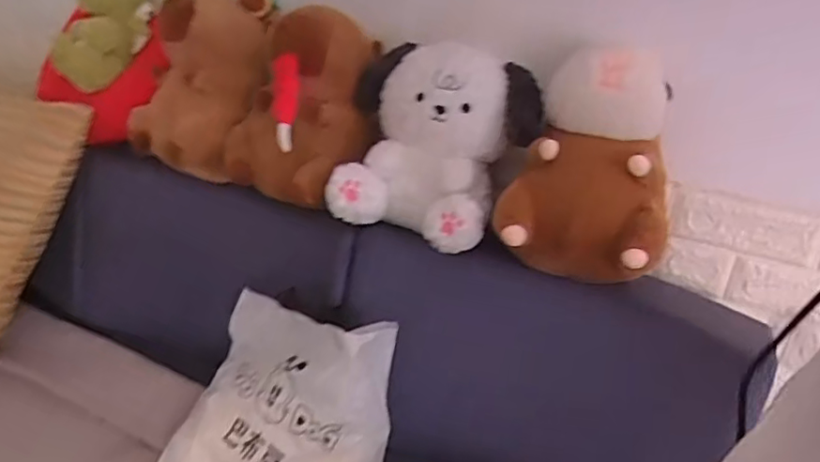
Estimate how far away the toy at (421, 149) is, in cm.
78.5
